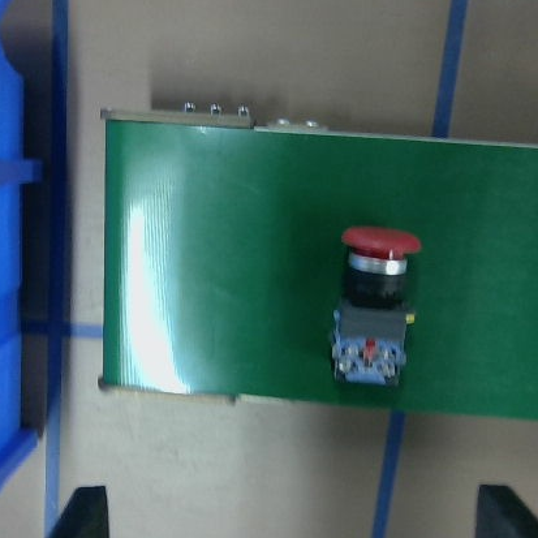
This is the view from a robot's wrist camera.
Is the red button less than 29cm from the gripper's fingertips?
Yes

